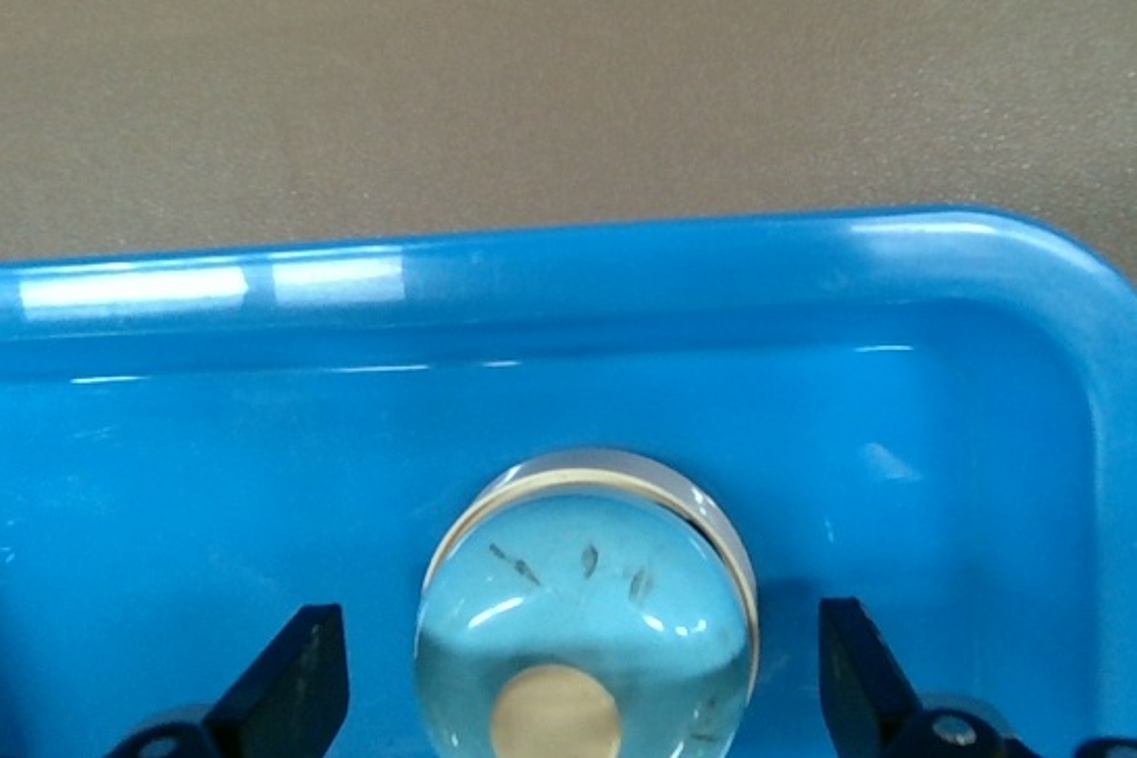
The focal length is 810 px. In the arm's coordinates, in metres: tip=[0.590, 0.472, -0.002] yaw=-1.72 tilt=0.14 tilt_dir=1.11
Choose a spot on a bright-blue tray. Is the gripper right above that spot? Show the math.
Bright-blue tray: pixel (929, 402)
Where the gripper would land: (582, 615)
Error right in the picture ≈ 0.068 m
Error up in the picture ≈ 0.045 m
Picture right, in the arm's axes = (cos(yaw), sin(yaw)) = (cos(-1.72), sin(-1.72)) = (-0.149, -0.989)
Picture up, in the arm's axes = (-sin(yaw), cos(yaw)) = (0.989, -0.149)
Move = error right × picture right + error up × picture up = 0.068 × (-0.149, -0.989) + 0.045 × (0.989, -0.149) = (0.034, -0.074) m
Target = tip + move = (0.590, 0.472) + (0.034, -0.074) = (0.624, 0.398) m
Length of the move = √(0.034² + (-0.074)²) = 0.081 m
Lined up (within 0.02 m)? 0.081 ≥ 0.02, so no
